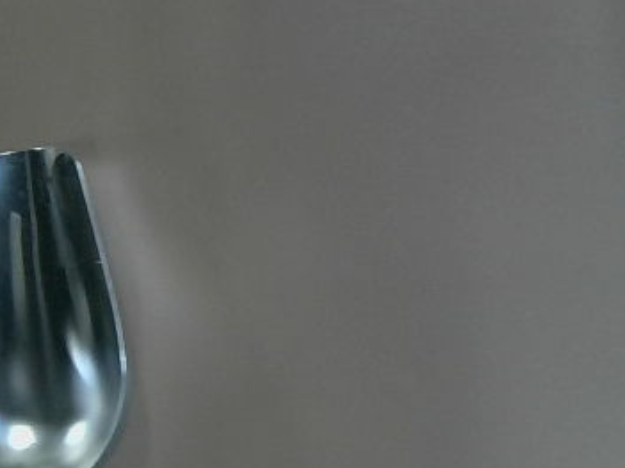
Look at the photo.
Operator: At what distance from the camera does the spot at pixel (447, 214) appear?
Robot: Looks like 14.2 inches.
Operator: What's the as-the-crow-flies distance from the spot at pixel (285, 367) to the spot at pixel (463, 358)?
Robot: Roughly 3.1 inches.
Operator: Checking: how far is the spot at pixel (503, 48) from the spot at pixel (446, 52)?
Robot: Around 1.0 inches, point to point.
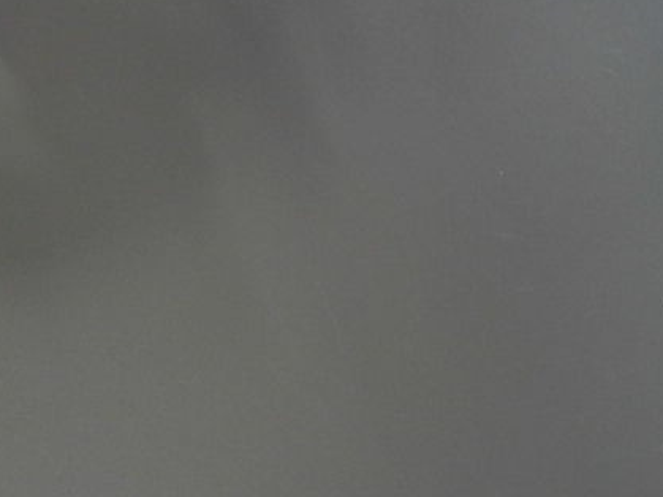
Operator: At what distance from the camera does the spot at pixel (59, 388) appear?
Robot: Looks like 12.9 inches.
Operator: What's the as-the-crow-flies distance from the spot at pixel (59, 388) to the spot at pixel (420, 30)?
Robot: Roughly 9.3 inches.
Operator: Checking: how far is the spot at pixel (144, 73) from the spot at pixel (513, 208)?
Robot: Around 7.2 inches, point to point.
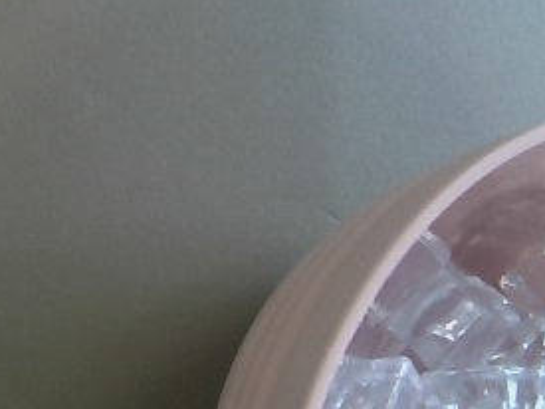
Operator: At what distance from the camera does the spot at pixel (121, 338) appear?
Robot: Looks like 10.4 inches.
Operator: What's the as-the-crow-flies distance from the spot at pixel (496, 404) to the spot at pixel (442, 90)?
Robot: Roughly 4.3 inches.
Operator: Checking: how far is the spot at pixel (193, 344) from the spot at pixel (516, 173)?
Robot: Around 4.0 inches, point to point.
